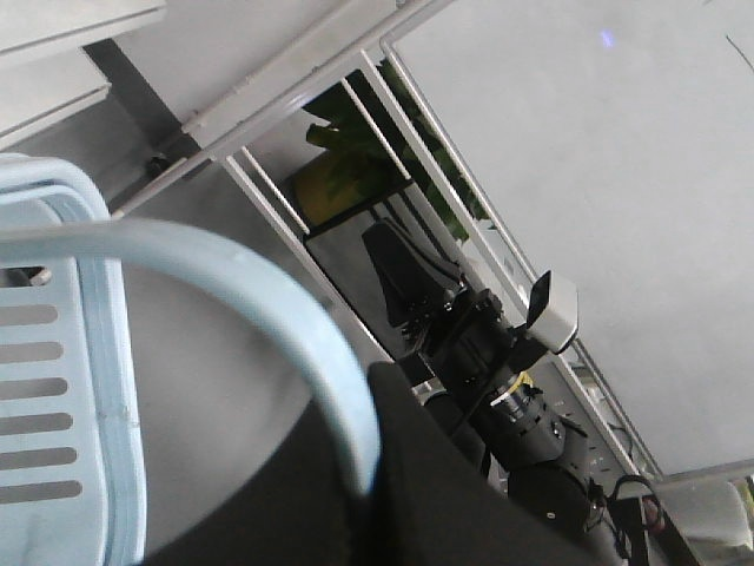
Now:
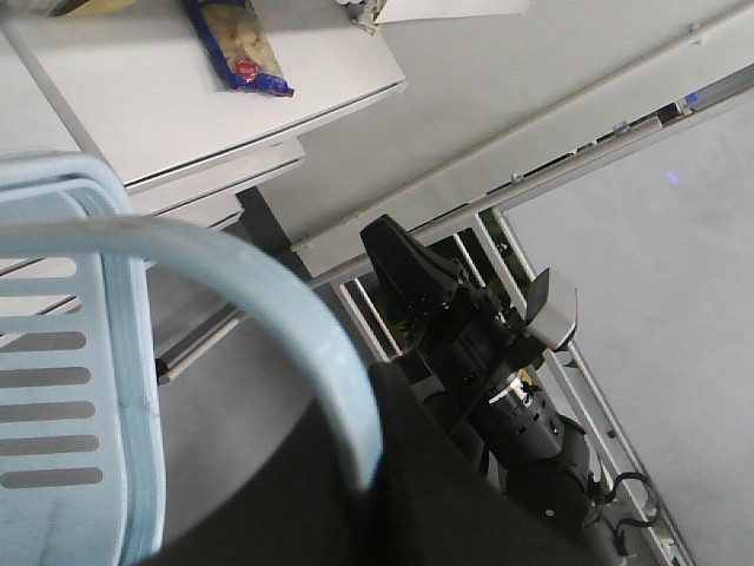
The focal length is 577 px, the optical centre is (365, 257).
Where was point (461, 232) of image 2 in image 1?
[349, 77]
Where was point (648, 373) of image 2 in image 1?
[559, 211]
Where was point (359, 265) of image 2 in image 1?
[246, 129]
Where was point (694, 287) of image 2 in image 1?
[600, 108]
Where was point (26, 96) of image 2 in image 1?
out of view
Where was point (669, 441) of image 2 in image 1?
[584, 280]
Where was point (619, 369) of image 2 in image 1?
[529, 211]
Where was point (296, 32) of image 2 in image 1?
out of view
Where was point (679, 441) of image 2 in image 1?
[593, 279]
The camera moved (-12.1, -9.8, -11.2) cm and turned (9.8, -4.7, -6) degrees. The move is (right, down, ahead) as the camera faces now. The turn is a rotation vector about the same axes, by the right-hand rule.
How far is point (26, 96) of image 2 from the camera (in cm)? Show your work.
Match in image 1: out of view, so can't triangulate
Estimated depth: about 48.9 cm
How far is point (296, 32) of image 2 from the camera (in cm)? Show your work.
Match in image 1: out of view, so can't triangulate
Estimated depth: about 94.9 cm
